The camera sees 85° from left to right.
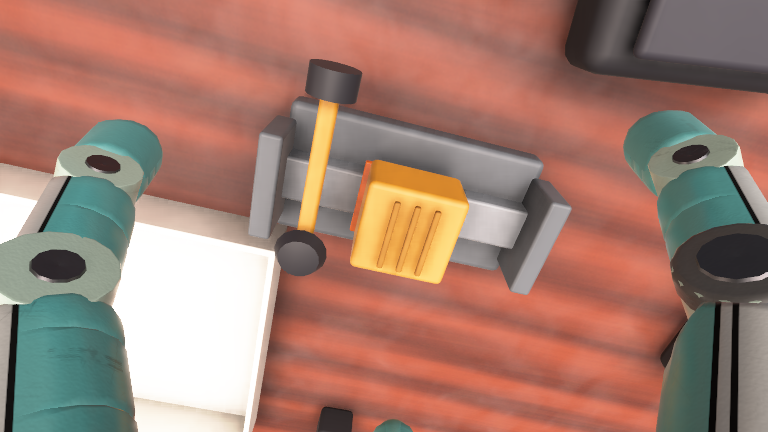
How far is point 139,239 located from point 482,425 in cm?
31.9

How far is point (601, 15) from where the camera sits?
0.619 ft

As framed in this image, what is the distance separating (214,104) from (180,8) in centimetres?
5.1

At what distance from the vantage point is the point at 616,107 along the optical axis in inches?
9.55

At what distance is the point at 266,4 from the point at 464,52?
0.357 feet

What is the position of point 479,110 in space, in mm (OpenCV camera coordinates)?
(56, -62, 244)

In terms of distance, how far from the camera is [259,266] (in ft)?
0.968

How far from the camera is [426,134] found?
0.237m

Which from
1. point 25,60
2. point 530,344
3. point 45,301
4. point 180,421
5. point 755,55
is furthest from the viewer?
point 180,421

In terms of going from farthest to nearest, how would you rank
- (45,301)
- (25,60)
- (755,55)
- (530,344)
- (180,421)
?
(180,421)
(530,344)
(25,60)
(755,55)
(45,301)

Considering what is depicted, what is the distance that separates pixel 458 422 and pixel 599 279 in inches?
7.06

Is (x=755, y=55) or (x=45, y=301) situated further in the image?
(x=755, y=55)

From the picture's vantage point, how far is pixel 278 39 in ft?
0.748

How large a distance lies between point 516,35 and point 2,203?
338 millimetres

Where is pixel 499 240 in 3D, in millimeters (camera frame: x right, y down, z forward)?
(69, 15, 250)

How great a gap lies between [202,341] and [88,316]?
29.6 cm

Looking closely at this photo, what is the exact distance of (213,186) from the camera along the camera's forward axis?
269mm

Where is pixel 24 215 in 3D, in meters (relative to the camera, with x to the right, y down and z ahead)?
(-0.239, 0.000, 0.279)

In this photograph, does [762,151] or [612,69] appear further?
[762,151]

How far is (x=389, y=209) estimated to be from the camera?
0.201m

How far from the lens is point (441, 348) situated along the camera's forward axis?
1.087 feet

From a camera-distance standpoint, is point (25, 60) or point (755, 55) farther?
point (25, 60)

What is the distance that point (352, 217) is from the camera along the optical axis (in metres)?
0.241
